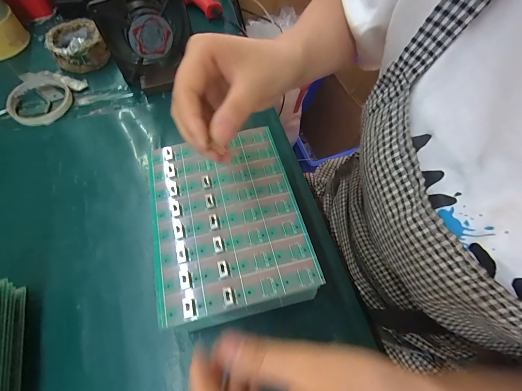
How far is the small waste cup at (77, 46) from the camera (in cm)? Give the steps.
Edges: (64, 22), (89, 72)
Actual size ≈ 9.0 cm
Size in pixels = sqrt((89 - 64)^2 + (72 - 22)^2) = 56 px
Focal length ≈ 280 px
Depth = focal length * actual size / size in pixels = 280 * 9.0 / 56 = 45.0 cm
